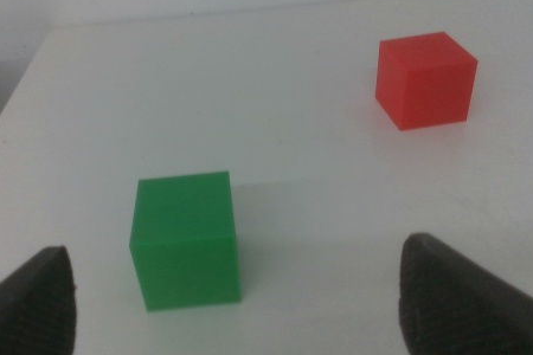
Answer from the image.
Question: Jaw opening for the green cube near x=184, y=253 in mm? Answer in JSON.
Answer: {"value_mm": 50}

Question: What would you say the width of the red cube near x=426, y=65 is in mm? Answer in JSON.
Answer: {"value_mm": 73}

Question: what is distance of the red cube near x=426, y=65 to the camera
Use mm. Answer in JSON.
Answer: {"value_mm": 370}

